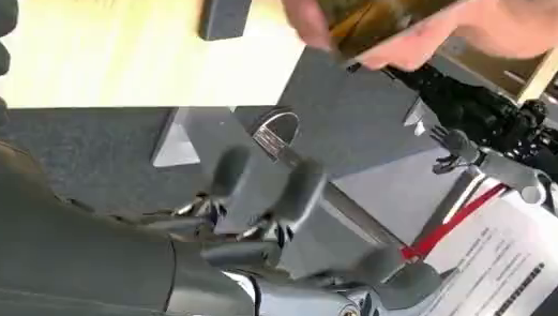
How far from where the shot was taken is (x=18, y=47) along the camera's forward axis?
0.362 metres

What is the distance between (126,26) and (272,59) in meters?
0.223

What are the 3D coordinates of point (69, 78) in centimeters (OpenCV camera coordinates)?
(-17.9, -6.8, 41.2)

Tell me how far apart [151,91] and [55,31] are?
126 millimetres

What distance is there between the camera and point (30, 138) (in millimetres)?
1387

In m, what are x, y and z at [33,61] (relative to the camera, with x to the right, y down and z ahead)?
(-0.192, -0.076, 0.379)

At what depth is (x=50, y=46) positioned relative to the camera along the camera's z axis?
38.0 cm

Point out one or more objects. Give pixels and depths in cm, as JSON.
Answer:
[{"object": "sensor", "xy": [226, 2], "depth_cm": 46.2}]

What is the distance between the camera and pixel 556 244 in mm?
6218

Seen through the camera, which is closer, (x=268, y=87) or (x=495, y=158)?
(x=268, y=87)

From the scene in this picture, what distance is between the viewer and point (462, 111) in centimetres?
207.8

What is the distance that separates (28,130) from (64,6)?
113.1cm

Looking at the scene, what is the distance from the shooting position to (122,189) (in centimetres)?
180.5

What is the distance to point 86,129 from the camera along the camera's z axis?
4.923 feet

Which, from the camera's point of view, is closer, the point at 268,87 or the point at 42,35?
the point at 42,35

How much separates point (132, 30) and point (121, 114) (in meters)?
1.198

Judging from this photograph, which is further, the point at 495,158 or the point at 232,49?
the point at 495,158

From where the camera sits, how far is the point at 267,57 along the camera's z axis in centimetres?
58.8
